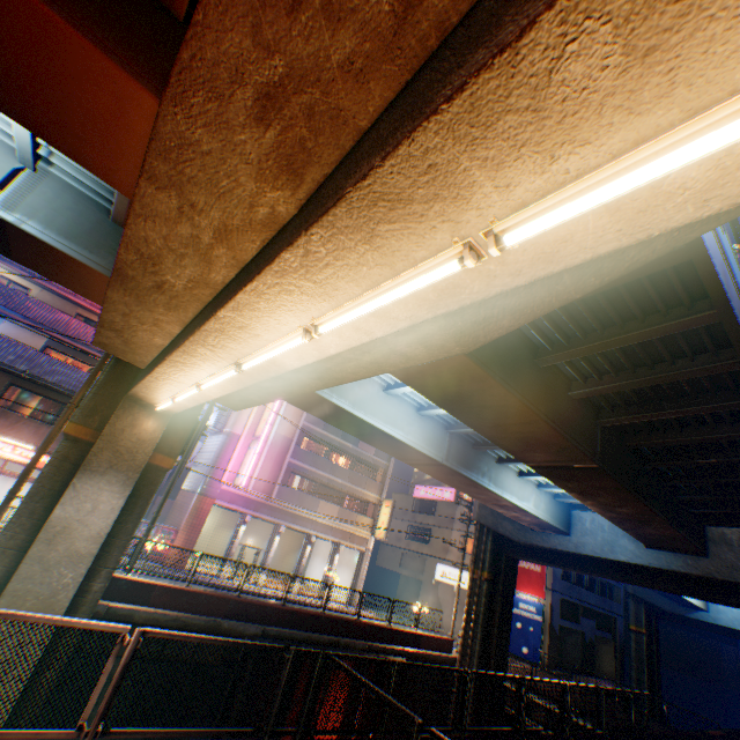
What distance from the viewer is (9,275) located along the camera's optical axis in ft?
78.6

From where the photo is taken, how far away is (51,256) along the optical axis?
8125 millimetres

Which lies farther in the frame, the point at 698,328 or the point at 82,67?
the point at 698,328

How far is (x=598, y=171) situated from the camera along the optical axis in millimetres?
2125

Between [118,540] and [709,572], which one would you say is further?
[709,572]

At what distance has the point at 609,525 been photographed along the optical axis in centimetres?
1816

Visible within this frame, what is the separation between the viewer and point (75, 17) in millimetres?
3785

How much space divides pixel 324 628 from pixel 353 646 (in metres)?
1.82

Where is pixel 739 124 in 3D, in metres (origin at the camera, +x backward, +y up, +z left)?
(-1.70, 1.13, -1.69)

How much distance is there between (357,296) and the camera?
3832 millimetres

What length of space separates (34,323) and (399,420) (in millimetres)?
23162

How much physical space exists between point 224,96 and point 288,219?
1.17 meters

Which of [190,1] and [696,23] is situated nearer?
[696,23]

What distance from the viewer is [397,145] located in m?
2.33

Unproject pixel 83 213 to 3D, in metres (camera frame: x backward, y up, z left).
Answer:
(-8.16, 3.46, 6.31)

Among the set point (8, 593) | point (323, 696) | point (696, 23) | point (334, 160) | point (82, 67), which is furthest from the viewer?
point (8, 593)

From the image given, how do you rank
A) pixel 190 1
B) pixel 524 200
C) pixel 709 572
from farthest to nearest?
pixel 709 572, pixel 190 1, pixel 524 200

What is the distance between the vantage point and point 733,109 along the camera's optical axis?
1.71 m

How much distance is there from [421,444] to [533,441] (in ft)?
15.1

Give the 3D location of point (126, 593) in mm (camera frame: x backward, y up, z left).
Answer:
(-13180, -7970, 8670)

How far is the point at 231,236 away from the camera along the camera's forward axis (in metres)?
4.53

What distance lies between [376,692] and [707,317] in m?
8.31

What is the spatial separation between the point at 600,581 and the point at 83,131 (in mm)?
51370
